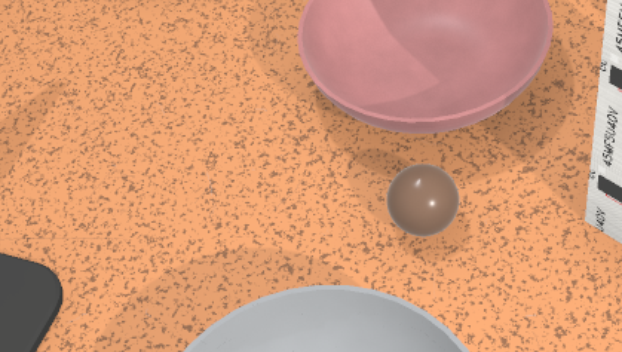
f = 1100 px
Q: Which one is more in the foreground, the ball at (422, 199) or the bowl at (425, 36)?
A: the ball
Q: Which is the closer of the two, pixel (588, 25) or pixel (313, 330)?
A: pixel (313, 330)
Q: Give the depth of pixel (195, 159) relative to the camera.
A: 71.4 cm
Q: Give the depth of pixel (215, 109) relative to the camera.
A: 73.9 cm
